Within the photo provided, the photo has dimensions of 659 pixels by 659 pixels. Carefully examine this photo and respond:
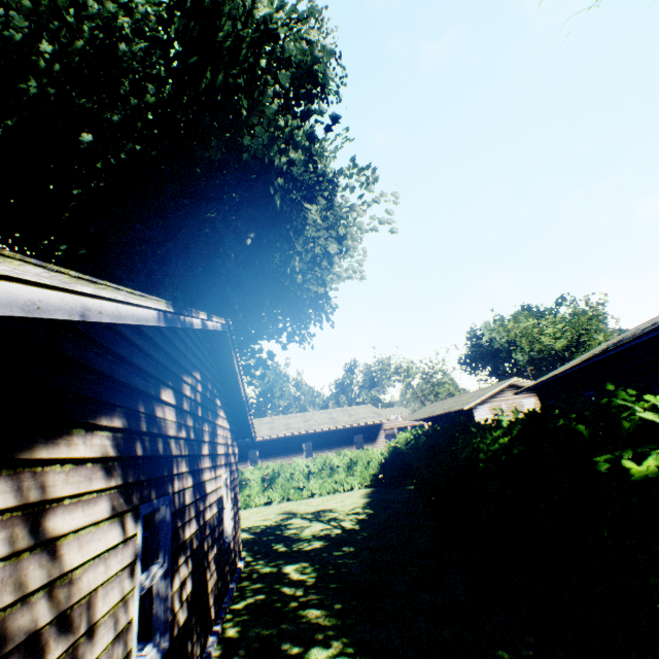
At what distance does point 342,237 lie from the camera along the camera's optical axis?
61.3 ft

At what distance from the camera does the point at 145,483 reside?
3.58 m

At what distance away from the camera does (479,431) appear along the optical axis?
18.1 ft

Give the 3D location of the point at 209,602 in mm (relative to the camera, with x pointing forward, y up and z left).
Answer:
(5785, -4800, 2106)

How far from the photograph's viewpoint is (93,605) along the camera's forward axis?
2463 millimetres

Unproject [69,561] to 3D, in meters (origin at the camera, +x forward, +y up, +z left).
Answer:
(2.24, -1.58, 1.77)

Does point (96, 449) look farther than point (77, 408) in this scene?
Yes

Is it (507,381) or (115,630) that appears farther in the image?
(507,381)

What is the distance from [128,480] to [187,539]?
2.37 metres

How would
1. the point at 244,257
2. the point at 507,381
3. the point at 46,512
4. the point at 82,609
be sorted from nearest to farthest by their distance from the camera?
the point at 46,512 < the point at 82,609 < the point at 244,257 < the point at 507,381

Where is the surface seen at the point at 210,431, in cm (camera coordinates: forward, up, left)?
(710, -221, 256)

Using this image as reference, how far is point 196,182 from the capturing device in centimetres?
1263

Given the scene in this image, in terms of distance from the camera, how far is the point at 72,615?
2229mm

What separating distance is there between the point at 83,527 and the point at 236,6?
8981 mm

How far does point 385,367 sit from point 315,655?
7474cm

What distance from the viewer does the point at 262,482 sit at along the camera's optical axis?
20.7 m

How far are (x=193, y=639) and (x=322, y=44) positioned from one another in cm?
1524

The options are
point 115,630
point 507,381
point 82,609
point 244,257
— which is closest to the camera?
point 82,609

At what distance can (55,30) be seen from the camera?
24.9 ft

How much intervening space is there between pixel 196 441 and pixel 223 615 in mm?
3591

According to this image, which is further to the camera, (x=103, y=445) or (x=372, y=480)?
(x=372, y=480)

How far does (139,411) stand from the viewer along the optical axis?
3.58 metres

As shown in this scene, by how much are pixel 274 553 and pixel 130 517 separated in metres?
9.02
